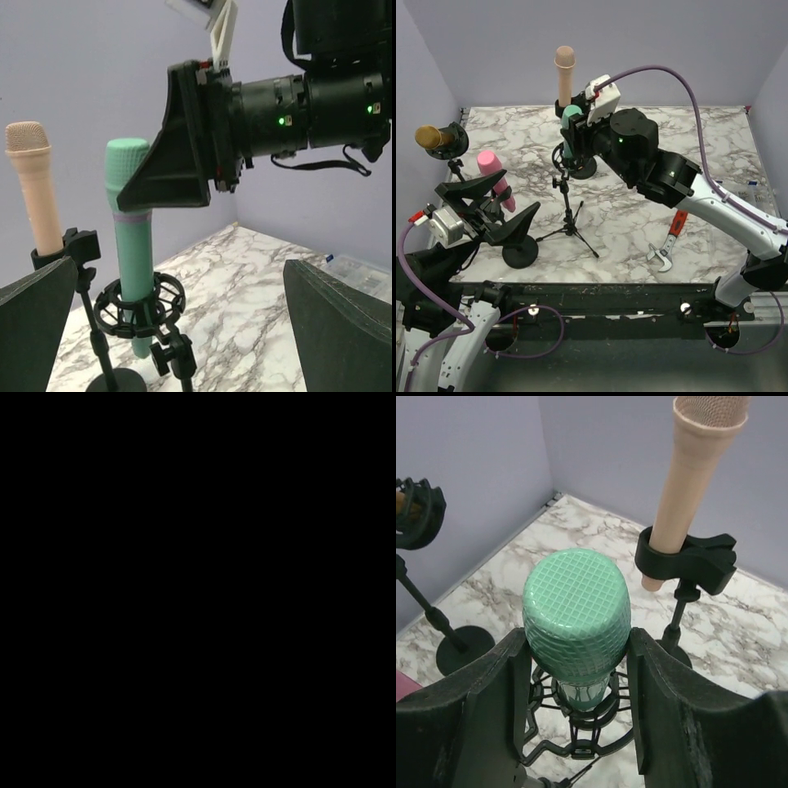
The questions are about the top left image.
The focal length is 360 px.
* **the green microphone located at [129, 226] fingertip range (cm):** 18
